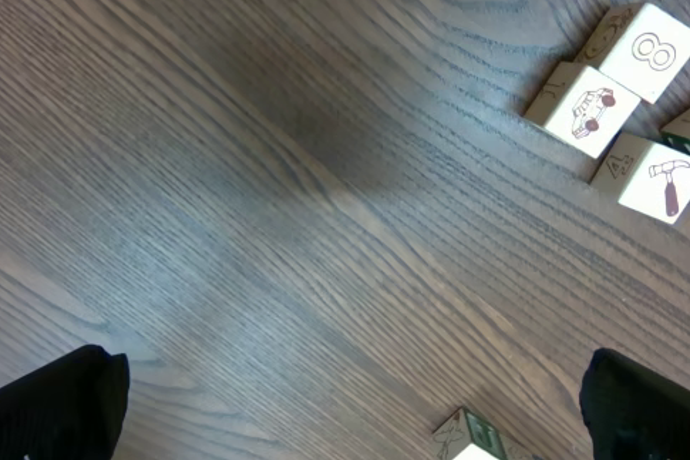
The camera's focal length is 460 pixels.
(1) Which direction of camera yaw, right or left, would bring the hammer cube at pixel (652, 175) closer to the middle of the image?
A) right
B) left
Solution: A
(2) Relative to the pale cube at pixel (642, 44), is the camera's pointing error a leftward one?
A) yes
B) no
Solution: A
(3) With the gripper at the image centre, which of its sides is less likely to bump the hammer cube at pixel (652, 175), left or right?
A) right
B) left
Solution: B
